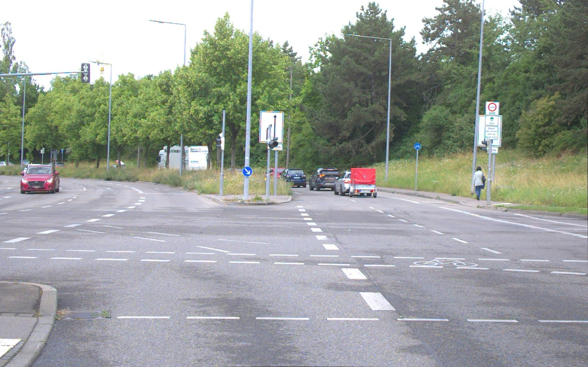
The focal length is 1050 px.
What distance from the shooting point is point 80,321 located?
33.0 feet

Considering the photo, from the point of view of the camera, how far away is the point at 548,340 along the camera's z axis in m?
9.31

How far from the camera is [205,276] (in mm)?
14100

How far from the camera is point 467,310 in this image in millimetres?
11147

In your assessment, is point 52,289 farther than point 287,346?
Yes

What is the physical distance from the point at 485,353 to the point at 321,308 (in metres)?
2.80

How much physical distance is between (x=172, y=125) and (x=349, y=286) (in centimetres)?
6674

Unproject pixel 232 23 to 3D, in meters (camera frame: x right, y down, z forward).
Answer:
(-3.56, -9.31, 62.87)

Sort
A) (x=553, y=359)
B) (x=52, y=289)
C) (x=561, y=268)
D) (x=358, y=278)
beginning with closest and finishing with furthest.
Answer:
1. (x=553, y=359)
2. (x=52, y=289)
3. (x=358, y=278)
4. (x=561, y=268)

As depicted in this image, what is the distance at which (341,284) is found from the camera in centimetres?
1342

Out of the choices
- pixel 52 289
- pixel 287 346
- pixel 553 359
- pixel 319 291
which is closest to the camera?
pixel 553 359

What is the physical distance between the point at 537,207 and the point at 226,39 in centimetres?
2895

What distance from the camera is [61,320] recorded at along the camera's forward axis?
10.1 meters

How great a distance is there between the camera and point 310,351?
858cm

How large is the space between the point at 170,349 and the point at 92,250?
10083 millimetres

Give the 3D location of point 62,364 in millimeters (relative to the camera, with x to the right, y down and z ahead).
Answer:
(-1749, 1395, 7979)

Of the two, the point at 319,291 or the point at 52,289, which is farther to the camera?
the point at 319,291

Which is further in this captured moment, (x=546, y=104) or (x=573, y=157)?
(x=546, y=104)

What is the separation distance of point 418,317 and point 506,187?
135 ft

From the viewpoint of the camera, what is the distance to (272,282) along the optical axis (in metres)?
13.5

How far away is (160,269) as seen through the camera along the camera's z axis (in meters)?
14.9

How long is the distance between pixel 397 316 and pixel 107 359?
134 inches

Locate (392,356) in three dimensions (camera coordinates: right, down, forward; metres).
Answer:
(0.80, 1.40, 8.37)
